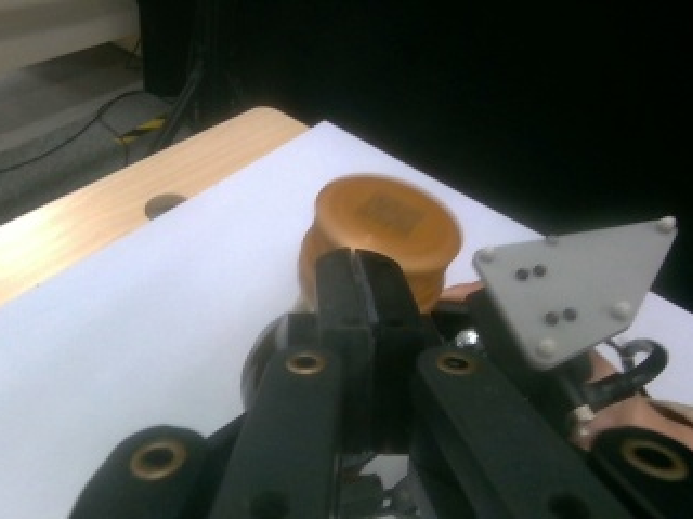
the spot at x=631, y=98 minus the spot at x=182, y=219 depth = 37.1 cm.
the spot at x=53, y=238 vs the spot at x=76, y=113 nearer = The spot at x=53, y=238.
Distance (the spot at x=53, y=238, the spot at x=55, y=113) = 145.5 cm.
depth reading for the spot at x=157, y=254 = 40.1 cm.
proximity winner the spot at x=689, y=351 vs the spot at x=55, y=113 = The spot at x=689, y=351.
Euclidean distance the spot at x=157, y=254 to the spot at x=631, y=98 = 79.7 cm.
